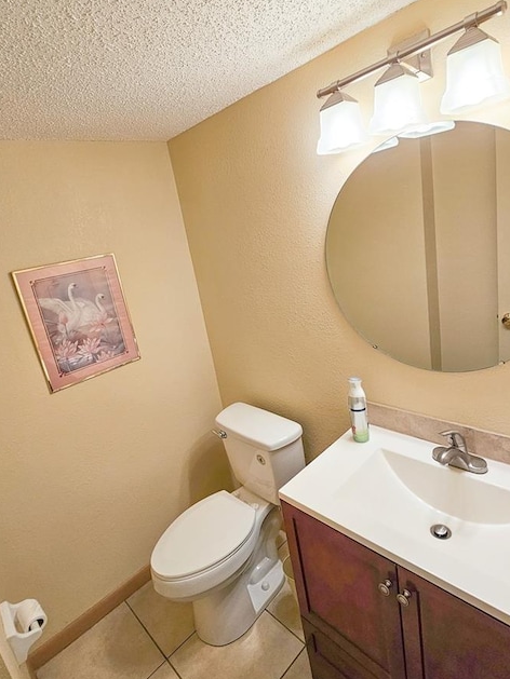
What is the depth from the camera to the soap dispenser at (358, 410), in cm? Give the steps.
Edge pixels: (355, 377), (361, 443)
Actual size parallel to the image plane ≈ 22.9 cm
Size in the image = sqrt((361 - 355)^2 + (443 - 377)^2) = 66 px
Focal length ≈ 370 px
Depth = focal length * actual size / size in the image = 370 * 22.9 / 66 = 128.4 cm
